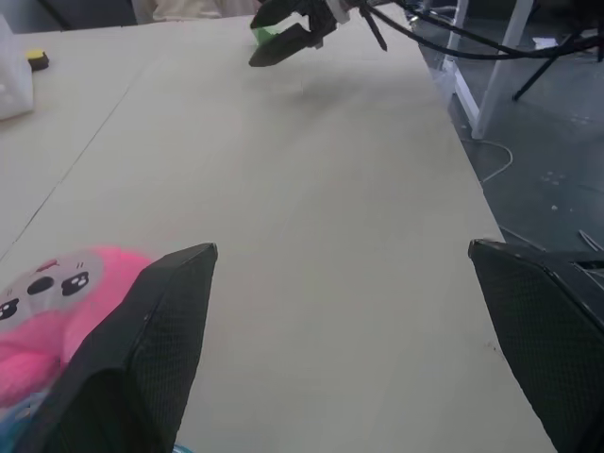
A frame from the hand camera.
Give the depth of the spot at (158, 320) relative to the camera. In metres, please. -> roughly 0.064 metres
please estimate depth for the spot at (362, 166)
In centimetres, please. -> roughly 33.4 centimetres
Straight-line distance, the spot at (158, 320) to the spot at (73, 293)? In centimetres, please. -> roughly 15.8 centimetres
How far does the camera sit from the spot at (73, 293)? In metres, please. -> roughly 0.191 metres
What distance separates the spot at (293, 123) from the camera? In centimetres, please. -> roughly 39.2 centimetres
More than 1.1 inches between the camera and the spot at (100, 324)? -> yes
